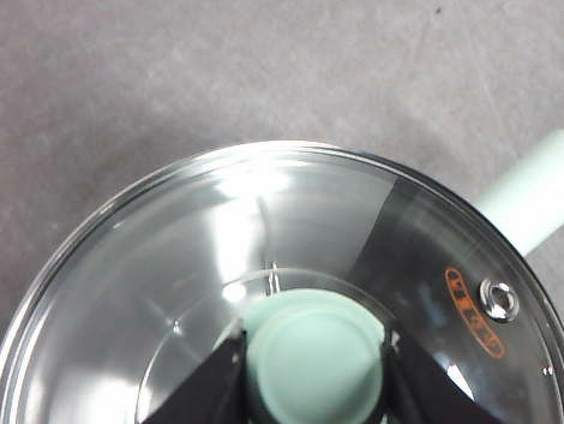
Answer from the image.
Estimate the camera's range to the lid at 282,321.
11.3 cm
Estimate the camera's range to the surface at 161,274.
17.9 cm
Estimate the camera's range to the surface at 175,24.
37.8 cm
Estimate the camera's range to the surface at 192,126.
34.5 cm
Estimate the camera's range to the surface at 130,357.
17.3 cm
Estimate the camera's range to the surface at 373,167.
18.6 cm
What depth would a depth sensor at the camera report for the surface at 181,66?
36.4 cm
